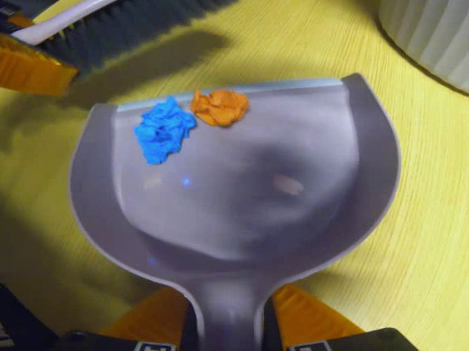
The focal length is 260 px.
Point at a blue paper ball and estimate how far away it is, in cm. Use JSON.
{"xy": [163, 128], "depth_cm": 17.2}
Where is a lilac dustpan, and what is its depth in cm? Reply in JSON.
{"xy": [242, 192], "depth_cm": 15.4}
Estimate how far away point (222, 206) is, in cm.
15.3
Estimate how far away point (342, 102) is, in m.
0.16
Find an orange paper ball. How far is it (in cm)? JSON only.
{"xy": [219, 106], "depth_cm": 16.6}
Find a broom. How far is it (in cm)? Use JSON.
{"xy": [127, 12], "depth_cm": 12.0}
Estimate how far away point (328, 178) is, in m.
0.15
